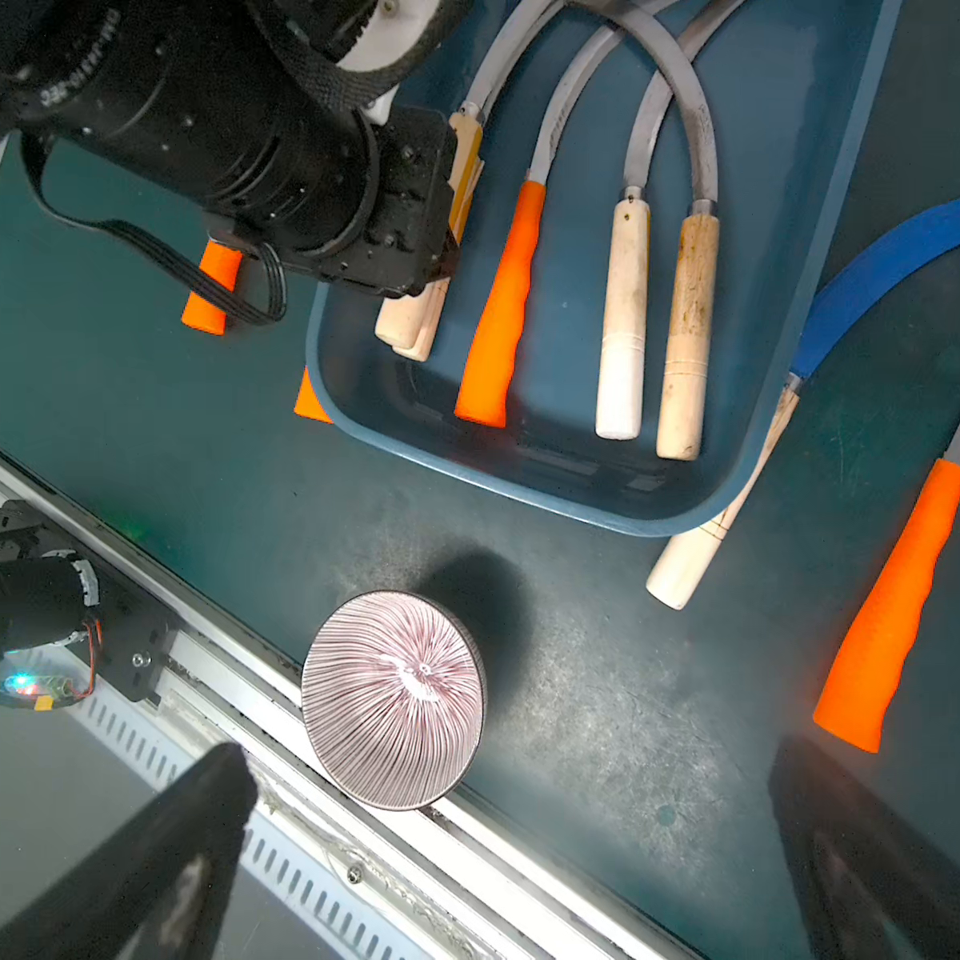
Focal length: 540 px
**please estimate depth for the blue tub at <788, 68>**
~31.0 cm.

**Quick sanity check: is the orange-handled sickle at <490, 362> closer than 60 cm to the end effector tips?**
Yes.

**Need the left-right offset of the blue tub wrt the fingertips.**
16.6 cm right.

